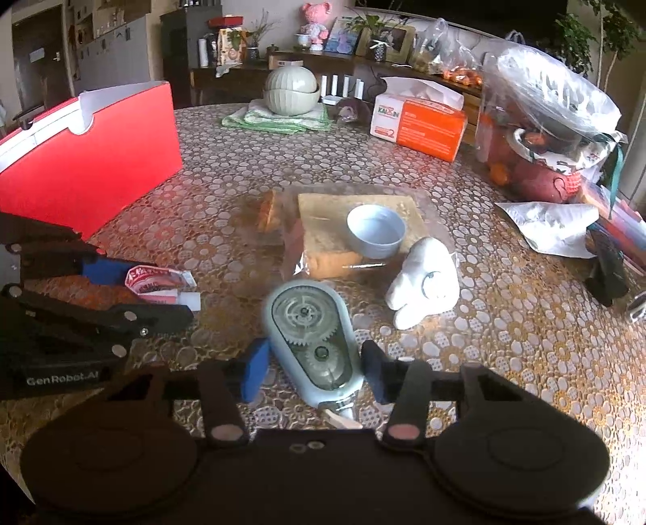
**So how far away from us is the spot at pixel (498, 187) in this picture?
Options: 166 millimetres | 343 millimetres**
343 millimetres

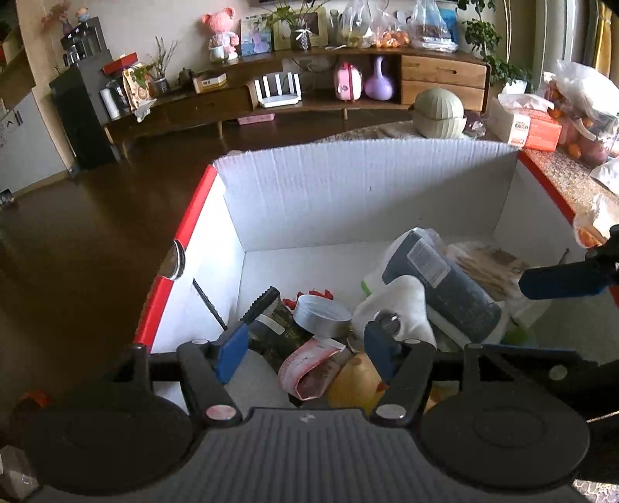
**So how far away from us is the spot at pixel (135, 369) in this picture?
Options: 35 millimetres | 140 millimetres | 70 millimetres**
70 millimetres

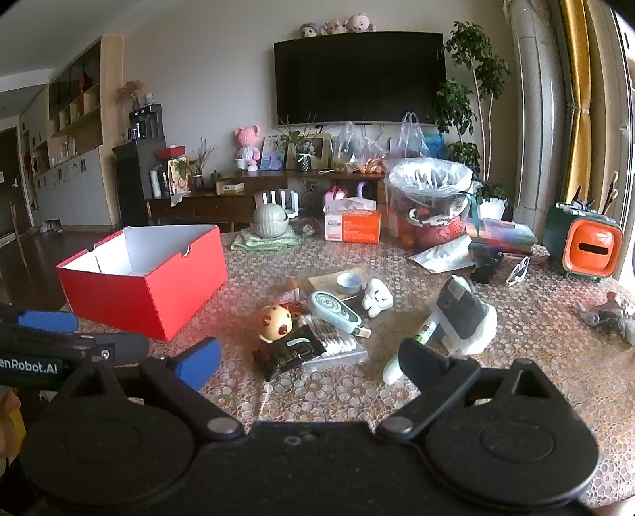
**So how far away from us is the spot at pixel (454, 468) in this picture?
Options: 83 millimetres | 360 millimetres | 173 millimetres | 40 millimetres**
40 millimetres

